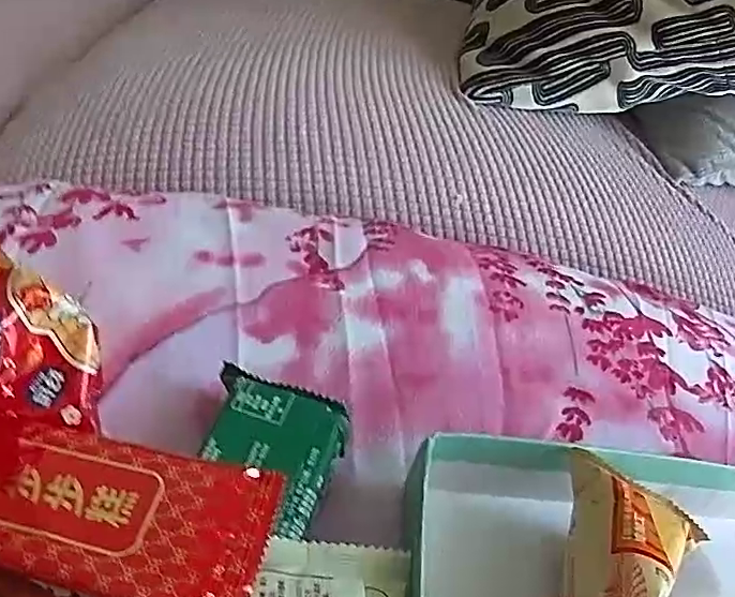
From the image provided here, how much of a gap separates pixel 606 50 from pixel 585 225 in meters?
0.15

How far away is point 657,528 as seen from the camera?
19.3cm

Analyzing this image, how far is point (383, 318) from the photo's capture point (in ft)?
0.97

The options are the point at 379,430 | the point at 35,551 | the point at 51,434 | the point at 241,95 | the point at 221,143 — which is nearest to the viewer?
the point at 35,551

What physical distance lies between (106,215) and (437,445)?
0.20 m

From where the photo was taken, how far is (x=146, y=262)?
0.29 metres

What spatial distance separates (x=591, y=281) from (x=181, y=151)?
0.25 m

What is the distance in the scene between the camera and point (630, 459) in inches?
9.10

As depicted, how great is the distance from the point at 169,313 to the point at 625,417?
209 millimetres

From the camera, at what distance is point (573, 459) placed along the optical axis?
226mm

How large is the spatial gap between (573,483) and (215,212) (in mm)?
220

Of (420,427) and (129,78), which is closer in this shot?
(420,427)

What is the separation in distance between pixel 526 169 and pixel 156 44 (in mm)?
314

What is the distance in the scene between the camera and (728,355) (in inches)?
13.43

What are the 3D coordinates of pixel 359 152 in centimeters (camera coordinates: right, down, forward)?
(-0.2, -9.3, 41.3)

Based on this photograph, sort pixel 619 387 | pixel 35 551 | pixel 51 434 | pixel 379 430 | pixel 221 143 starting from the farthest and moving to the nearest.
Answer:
1. pixel 221 143
2. pixel 619 387
3. pixel 379 430
4. pixel 51 434
5. pixel 35 551

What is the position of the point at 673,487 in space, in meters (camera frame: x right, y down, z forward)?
(0.129, 0.068, 0.243)

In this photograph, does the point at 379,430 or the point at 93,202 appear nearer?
the point at 379,430

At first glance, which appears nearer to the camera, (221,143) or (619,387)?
(619,387)

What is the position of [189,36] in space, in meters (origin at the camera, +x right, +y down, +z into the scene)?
(-0.140, -0.236, 0.533)

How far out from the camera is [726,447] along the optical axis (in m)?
0.29

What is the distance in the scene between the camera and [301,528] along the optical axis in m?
0.19

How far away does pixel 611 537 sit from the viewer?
0.19 metres
